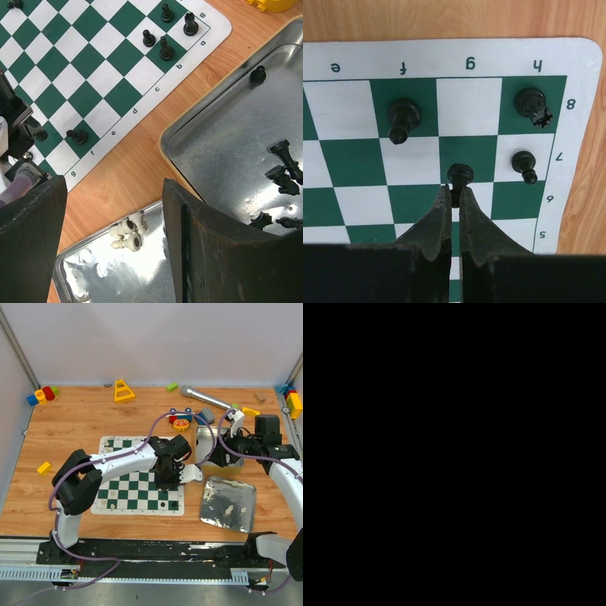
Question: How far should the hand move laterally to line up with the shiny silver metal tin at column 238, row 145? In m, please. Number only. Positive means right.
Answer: 0.128

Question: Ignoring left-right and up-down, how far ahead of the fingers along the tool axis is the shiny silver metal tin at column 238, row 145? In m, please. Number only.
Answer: 0.109

